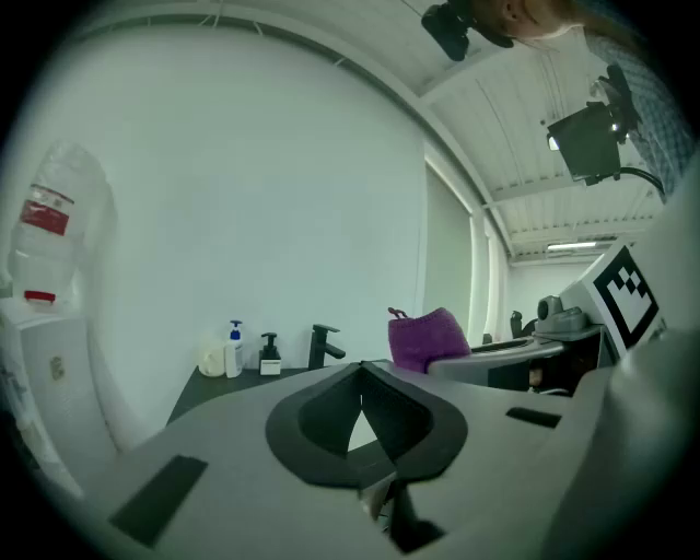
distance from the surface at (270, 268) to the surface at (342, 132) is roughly 0.84 metres
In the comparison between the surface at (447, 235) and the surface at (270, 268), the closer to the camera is the surface at (270, 268).
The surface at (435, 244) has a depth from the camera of 1.46 metres.
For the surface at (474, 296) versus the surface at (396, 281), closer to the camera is the surface at (396, 281).
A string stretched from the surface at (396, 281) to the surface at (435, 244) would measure 0.83 metres.
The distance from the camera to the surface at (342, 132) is 0.75 metres.
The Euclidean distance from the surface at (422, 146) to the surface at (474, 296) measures 2.07 metres.
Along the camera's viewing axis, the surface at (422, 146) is 1.22 metres out.
